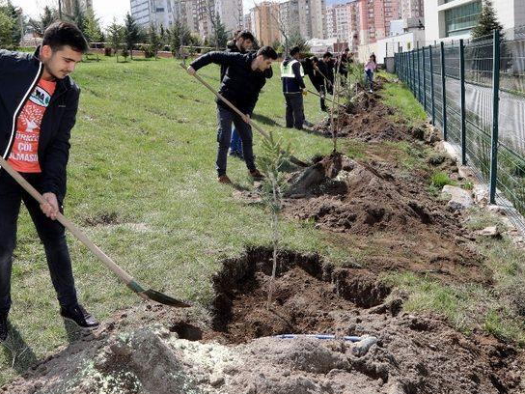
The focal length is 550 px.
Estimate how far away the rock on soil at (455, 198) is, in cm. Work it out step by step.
Edge pixels: (441, 194), (473, 200)
Physical size ≈ 36.9 cm
Size in pixels = √((473 - 441)² + (200 - 194)²) = 33 px
Depth = focal length × physical size / size in pixels = 550 × 36.9 / 33 = 615.0 cm
